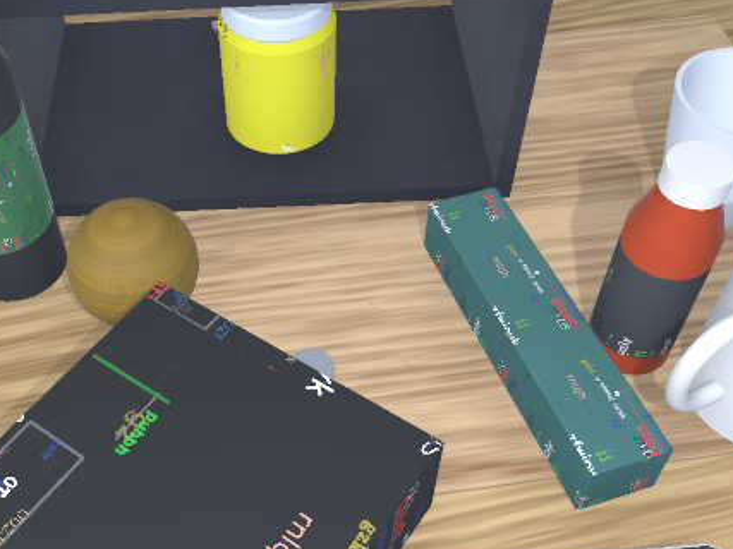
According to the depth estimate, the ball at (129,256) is 47.6cm from the camera.
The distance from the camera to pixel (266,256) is 56.6cm.
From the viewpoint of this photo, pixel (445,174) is 60.2cm away.
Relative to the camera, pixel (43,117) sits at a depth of 61.3cm.
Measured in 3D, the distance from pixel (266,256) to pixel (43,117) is 18.3cm.
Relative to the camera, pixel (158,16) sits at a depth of 72.3cm.
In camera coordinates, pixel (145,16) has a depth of 72.2cm.
